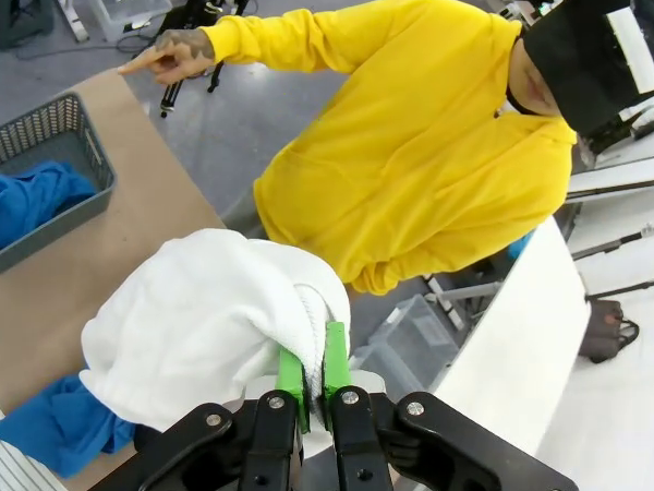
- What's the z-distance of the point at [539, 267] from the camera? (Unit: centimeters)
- It's about 141.6 cm away.
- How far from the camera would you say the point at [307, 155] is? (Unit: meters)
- I'd estimate 0.811 m.
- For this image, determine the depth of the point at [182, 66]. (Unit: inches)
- Approximately 20.9 in.
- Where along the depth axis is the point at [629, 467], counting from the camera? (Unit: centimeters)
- Close to 111.9 cm.
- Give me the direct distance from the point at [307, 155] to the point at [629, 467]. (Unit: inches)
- Roughly 69.3 in in a straight line.
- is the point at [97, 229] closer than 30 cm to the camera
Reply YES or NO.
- NO
